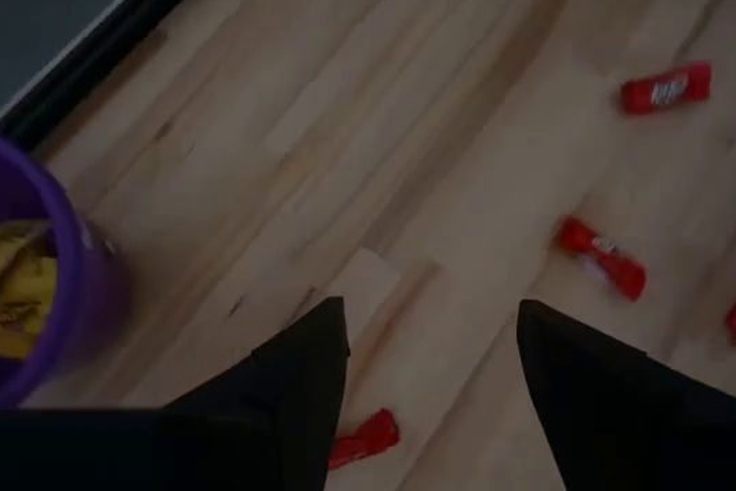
Estimate the actual length of the red candy bar at (678, 87). Answer in inches. Roughly is fine. Tell me briefly. Answer: 3 inches.
Would a 0.5 inches slot accommodate the red candy bar at (678, 87) widthwise? Yes or no? Answer: no
how far is the red candy bar at (678, 87) from the purple bucket at (6, 188) in real life
Answer in inches. Roughly is fine. Tell me briefly. Answer: Somewhere around 21 inches.
Out of the purple bucket at (6, 188) and the red candy bar at (678, 87), which is closer in? Tell me briefly. Answer: Going with the purple bucket.
